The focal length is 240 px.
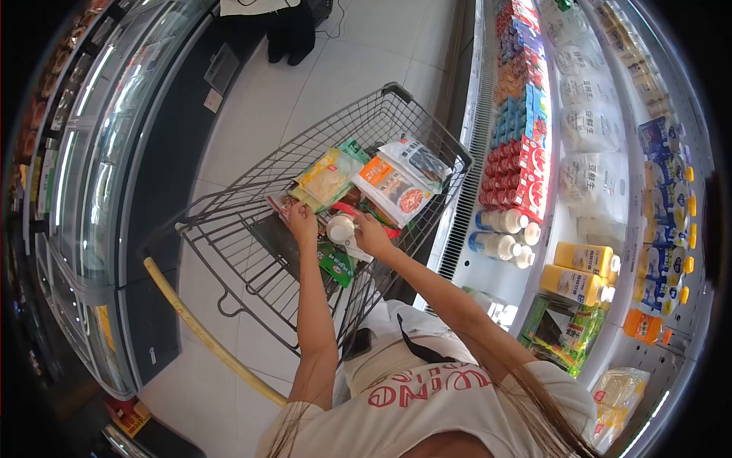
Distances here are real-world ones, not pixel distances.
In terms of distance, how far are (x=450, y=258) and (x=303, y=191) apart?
618 millimetres

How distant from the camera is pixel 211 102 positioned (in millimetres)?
1064

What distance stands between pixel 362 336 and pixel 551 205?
68.9 cm

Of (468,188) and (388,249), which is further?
(468,188)

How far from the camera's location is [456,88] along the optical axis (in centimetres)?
111.0

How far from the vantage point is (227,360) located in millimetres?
363

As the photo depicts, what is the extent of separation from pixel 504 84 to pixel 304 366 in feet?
4.07

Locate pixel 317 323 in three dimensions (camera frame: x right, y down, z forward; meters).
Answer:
(-0.090, 0.174, 0.413)

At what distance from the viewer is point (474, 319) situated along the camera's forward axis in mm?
340

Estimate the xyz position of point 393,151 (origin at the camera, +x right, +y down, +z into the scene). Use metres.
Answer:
(0.093, -0.266, 0.751)

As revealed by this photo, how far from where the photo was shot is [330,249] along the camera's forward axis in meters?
0.78

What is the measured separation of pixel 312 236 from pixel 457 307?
33.1 cm

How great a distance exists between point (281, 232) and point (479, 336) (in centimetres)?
59.0

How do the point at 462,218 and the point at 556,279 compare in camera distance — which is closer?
the point at 556,279

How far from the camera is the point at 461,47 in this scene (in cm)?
108.9

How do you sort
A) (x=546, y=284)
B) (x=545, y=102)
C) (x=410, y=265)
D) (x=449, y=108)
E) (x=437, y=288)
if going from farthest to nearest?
(x=449, y=108), (x=545, y=102), (x=546, y=284), (x=410, y=265), (x=437, y=288)

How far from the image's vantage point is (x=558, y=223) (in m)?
0.56

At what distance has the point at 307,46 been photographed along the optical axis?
1.18 meters

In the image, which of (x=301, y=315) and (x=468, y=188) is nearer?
(x=301, y=315)

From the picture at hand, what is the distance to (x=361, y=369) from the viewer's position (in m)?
0.44

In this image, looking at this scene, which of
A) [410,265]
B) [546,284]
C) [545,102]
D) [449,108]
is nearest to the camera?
[410,265]

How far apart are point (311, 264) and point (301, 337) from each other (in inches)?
6.10

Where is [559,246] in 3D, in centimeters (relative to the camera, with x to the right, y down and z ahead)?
(60.3, 5.0, 53.9)
